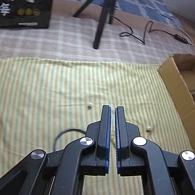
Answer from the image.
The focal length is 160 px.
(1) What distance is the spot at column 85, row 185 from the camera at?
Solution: 22.2 cm.
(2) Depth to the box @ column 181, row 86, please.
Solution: 32.3 cm.
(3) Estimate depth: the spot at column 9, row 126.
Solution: 22.6 cm.
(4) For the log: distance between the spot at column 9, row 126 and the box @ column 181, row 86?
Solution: 35.7 cm.
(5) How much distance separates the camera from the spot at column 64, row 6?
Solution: 42.1 cm.
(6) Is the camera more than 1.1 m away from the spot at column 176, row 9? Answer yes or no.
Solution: Yes.
